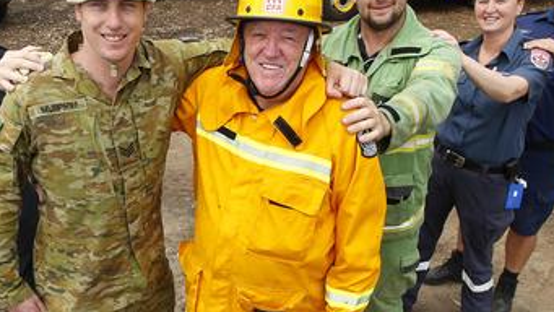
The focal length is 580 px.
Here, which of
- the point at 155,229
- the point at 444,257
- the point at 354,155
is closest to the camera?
the point at 354,155

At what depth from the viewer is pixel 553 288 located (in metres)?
4.03

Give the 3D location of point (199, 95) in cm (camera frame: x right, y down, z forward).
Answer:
(-29, -23, 213)

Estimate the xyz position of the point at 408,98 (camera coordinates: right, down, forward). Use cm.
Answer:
(46, -20, 209)

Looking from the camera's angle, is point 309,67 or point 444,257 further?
point 444,257

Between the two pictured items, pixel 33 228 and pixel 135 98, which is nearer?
pixel 135 98

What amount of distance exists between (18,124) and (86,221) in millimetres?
432

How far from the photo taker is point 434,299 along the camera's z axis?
3.89m

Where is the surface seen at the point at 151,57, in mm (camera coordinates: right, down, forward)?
(-452, -354, 2037)

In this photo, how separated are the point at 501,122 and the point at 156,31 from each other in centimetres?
773

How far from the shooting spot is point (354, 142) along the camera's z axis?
75.1 inches

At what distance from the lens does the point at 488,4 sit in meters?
2.93

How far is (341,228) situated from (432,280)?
2.30m

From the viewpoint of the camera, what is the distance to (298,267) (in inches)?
79.1

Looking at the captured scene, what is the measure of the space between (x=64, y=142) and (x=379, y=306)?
5.56 ft

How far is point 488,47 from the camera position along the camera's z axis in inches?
123

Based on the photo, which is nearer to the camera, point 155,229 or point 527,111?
point 155,229

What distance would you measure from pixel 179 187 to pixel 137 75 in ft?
10.5

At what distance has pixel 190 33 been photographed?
9.63m

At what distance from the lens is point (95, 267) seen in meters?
2.08

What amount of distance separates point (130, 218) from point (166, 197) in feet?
9.09

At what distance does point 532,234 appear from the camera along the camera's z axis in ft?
11.9

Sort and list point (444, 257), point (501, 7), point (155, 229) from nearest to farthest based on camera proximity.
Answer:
1. point (155, 229)
2. point (501, 7)
3. point (444, 257)
